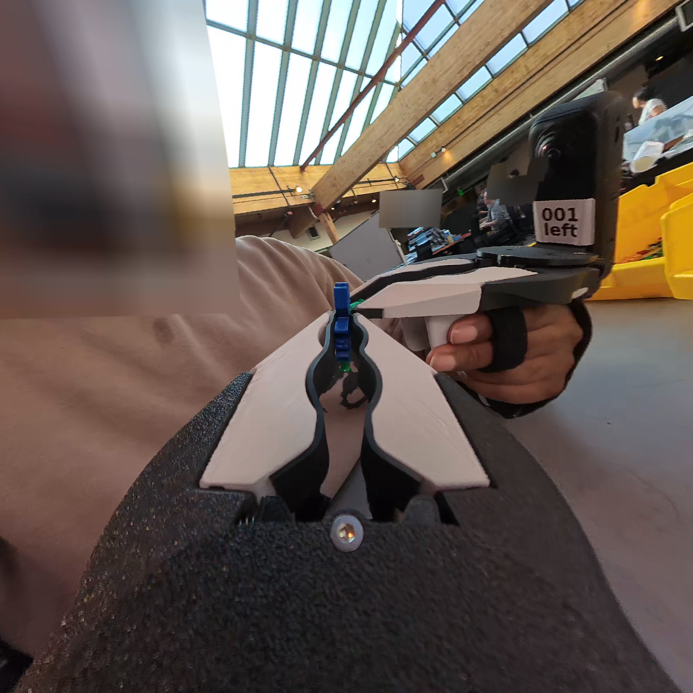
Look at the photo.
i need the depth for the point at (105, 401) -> 0.219 metres
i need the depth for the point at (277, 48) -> 4.569 metres
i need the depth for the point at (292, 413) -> 0.081 metres
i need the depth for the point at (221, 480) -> 0.064 metres
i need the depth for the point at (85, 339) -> 0.230 metres
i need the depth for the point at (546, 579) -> 0.049 metres
